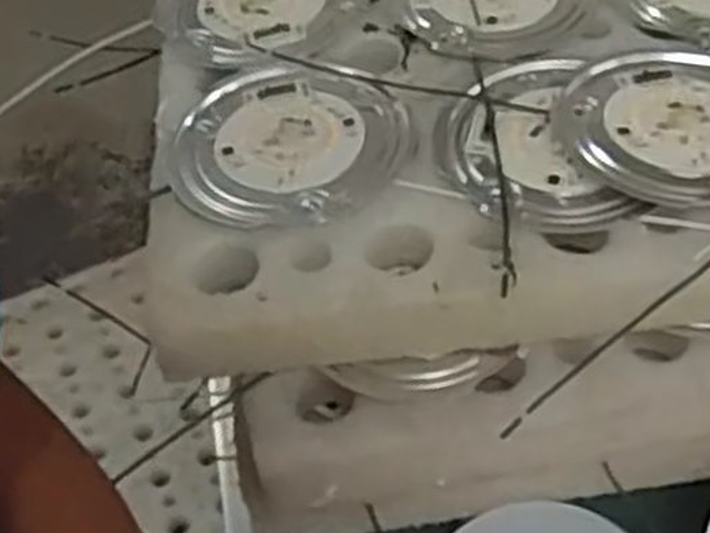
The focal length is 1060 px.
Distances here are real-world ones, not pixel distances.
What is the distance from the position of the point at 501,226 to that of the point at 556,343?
0.052 meters

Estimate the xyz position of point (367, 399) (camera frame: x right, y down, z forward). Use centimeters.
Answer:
(0.5, 5.2, 41.5)

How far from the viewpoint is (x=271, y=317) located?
0.404 metres

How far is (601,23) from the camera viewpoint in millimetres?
496

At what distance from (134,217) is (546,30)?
4.569 feet

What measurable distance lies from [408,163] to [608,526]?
0.582 ft

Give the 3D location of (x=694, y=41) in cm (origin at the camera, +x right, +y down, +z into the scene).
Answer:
(15.4, -10.2, 47.5)

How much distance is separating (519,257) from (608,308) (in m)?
0.039

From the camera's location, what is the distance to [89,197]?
6.023ft

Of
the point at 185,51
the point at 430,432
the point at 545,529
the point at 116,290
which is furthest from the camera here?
the point at 116,290

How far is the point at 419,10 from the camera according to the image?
1.663 ft

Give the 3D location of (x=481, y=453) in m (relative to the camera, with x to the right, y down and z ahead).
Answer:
(0.050, 0.073, 0.417)

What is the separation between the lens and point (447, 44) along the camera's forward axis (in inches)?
19.44

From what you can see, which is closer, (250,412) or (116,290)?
(250,412)

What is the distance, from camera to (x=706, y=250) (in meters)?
0.402

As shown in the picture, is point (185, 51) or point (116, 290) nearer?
point (185, 51)

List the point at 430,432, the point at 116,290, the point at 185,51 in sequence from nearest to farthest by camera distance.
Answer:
the point at 430,432 < the point at 185,51 < the point at 116,290

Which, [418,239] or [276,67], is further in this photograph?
[276,67]

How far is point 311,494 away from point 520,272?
4.72 inches

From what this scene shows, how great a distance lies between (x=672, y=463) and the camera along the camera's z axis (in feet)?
1.491

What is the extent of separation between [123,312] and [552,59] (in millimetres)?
1122

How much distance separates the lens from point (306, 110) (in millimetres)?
469

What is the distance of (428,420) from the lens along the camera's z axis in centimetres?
40.5
